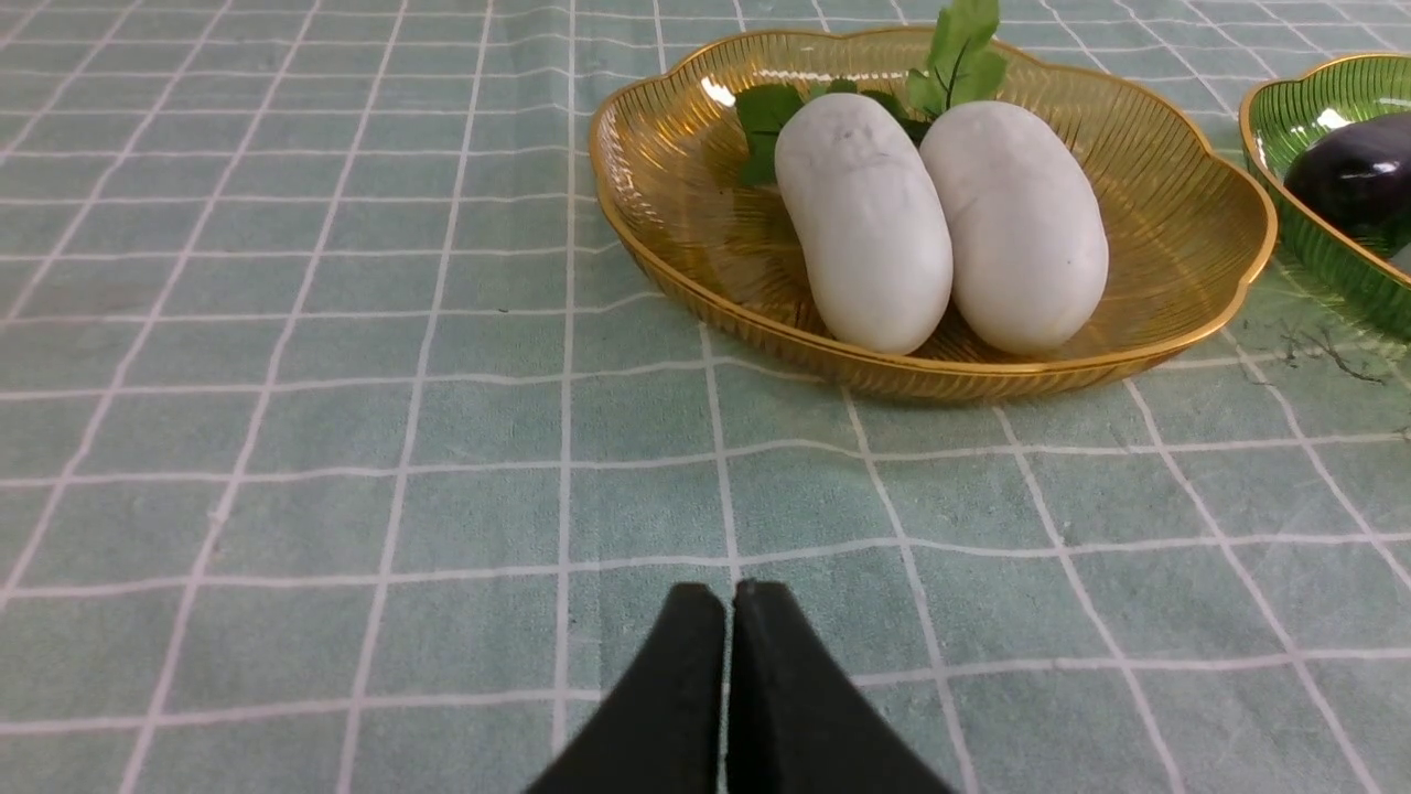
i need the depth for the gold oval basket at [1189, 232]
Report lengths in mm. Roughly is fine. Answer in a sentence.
Looking through the camera, the gold oval basket at [1189, 232] is about 388 millimeters away.
